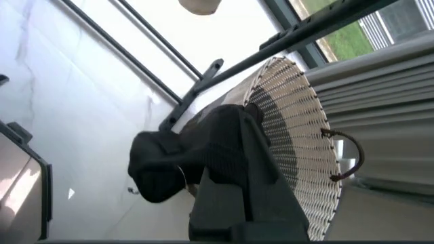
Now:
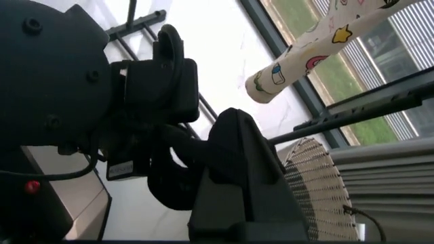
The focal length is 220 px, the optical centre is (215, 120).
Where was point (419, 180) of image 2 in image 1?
[398, 89]
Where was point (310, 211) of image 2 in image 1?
[288, 139]
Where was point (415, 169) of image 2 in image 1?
[395, 77]
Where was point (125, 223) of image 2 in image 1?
[86, 186]
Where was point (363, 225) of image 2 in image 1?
[340, 141]
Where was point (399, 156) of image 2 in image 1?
[379, 66]
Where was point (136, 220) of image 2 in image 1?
[99, 181]
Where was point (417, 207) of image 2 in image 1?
[393, 116]
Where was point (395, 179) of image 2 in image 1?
[374, 92]
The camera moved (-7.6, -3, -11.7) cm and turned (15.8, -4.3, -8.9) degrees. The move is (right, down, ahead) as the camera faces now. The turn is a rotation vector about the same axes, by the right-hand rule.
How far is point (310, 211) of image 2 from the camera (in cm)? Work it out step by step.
Match in image 1: (288, 139)
Lens distortion: small
Without the rotation = (288, 139) rotated by (-15.8, 4.3, 8.9) degrees = (304, 219)
Parallax in y = 219 - 211 = 8 px, too small to triangulate
Depth ≈ 76.8 cm
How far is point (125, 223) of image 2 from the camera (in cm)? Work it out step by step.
Match in image 1: (86, 186)
Lens distortion: small
Without the rotation = (86, 186) rotated by (-15.8, 4.3, 8.9) degrees = (80, 232)
Parallax in x = 80 - 125 = -45 px
Pixels from centre = 80 - 215 = -135 px
Depth = (focal length · move right - pixels from centre · move ahead) / parallax = (220 · (-7.6) - (-135) · (-11.7)) / (-45) = (-1672 - 1579.5) / (-45) = -3251.5 / (-45) = 72.3 cm
